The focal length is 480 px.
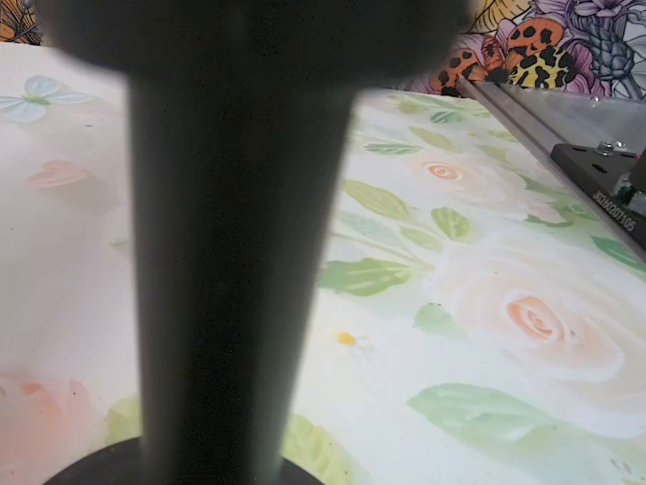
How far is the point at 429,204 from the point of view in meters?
0.329

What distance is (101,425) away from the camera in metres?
0.145

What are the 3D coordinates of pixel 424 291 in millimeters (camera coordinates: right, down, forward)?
(45, 22, 249)

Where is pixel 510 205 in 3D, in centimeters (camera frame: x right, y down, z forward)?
(11.5, -2.2, 35.2)

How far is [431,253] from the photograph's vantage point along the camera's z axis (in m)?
0.281

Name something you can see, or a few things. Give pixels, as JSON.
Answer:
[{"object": "short black pole", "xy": [211, 292]}]

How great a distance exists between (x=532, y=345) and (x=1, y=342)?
220mm

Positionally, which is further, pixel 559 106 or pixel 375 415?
pixel 559 106

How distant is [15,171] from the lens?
26.6 cm

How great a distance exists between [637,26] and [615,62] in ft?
0.114

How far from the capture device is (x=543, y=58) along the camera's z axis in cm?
61.9

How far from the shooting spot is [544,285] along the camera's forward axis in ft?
0.908

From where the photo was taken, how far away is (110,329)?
18.0 cm

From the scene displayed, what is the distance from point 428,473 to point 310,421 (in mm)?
39

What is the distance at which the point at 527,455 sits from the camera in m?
0.183

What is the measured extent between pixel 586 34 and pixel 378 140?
1.095ft

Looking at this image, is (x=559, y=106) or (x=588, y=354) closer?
(x=588, y=354)

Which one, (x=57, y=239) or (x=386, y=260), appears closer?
(x=57, y=239)
